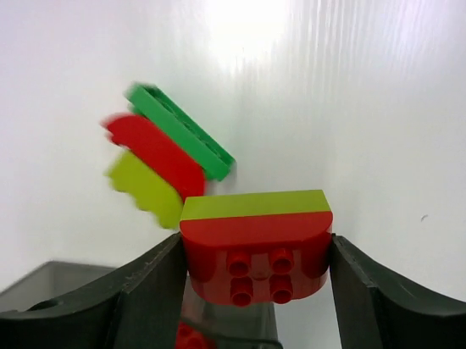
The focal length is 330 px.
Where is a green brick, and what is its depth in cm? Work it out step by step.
Pixel: (294, 201)
Edges: (183, 209), (325, 199)
Size in the image = sqrt((325 - 183)**2 + (209 - 199)**2) = 142 px
Physical size ~ 6.1 cm
Depth = focal length * physical size / size in the image = 330 * 6.1 / 142 = 14.2 cm
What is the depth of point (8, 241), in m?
0.23
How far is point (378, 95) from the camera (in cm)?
20.8
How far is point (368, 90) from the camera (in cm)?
20.7
